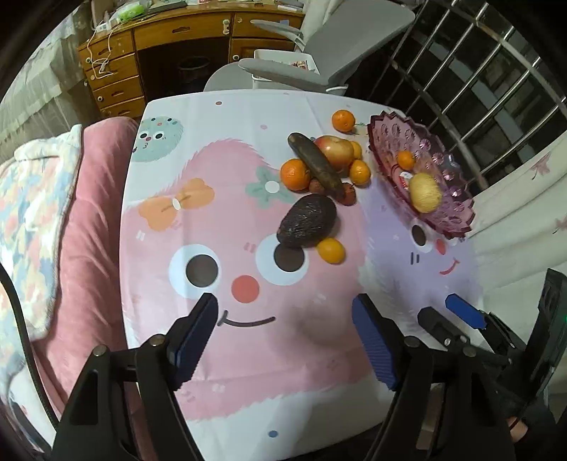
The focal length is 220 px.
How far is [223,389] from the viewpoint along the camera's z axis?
211 mm

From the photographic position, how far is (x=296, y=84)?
1.461ft

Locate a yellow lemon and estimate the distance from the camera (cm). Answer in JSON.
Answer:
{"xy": [425, 193], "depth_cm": 30.7}

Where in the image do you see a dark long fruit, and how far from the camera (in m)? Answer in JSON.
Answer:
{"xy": [315, 165], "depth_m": 0.269}

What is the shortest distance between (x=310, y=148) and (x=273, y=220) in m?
0.111

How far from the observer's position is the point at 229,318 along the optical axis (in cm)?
24.3

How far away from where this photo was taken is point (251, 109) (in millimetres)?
361

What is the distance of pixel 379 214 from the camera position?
1.100 ft

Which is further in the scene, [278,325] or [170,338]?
[278,325]

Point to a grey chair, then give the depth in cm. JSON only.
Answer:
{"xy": [319, 67], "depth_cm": 61.2}

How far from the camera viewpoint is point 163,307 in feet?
0.754

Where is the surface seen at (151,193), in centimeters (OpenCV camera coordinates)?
(-19.2, -6.9, 27.2)

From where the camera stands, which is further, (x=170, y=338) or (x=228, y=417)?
(x=228, y=417)

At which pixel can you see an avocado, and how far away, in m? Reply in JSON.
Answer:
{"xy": [307, 220], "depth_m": 0.250}

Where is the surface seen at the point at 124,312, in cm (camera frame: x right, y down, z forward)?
(-20.3, 9.2, 21.5)

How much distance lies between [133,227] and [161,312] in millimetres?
124

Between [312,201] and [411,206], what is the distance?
145mm

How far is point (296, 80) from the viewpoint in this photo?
1.407 ft

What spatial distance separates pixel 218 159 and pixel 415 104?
0.725 metres

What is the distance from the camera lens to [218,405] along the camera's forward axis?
202 millimetres

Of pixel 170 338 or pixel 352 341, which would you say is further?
pixel 352 341

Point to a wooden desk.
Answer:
(169, 38)

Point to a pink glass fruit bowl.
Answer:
(457, 198)
